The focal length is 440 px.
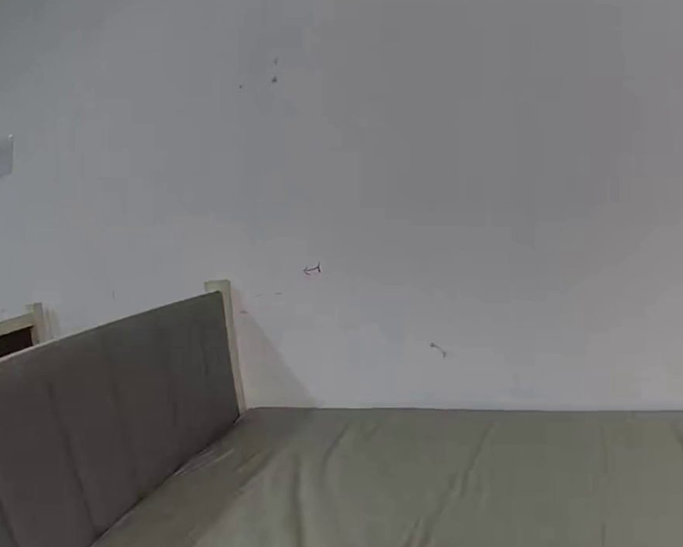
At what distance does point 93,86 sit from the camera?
1381 millimetres

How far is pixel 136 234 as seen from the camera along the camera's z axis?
1.363 metres

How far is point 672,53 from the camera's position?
89.5cm

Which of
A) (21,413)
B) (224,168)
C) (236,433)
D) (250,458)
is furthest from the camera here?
(224,168)

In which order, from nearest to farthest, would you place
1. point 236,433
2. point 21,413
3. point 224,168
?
1. point 21,413
2. point 236,433
3. point 224,168

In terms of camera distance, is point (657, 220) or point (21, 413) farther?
point (657, 220)

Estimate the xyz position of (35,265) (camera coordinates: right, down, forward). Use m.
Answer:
(-1.186, -0.097, 1.504)

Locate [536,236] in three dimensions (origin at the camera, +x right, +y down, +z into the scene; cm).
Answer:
(48.0, -10.8, 104.9)

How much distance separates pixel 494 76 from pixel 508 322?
2.116 feet

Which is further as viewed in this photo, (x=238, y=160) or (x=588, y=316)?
(x=238, y=160)

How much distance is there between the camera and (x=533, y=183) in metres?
1.040

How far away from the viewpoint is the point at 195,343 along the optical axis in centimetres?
108.1

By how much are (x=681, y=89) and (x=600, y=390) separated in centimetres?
86.4

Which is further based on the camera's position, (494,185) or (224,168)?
(224,168)

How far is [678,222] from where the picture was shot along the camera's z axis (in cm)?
93.4

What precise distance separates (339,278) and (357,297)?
0.234 feet

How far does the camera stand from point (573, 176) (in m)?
1.010

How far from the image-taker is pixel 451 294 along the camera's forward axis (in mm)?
1120

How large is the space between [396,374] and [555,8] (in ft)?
3.592

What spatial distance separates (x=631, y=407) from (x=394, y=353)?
683mm

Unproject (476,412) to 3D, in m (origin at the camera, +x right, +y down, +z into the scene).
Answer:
(0.352, 0.359, 1.080)

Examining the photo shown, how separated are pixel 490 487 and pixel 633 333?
2.020ft

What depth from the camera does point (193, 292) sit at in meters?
1.323
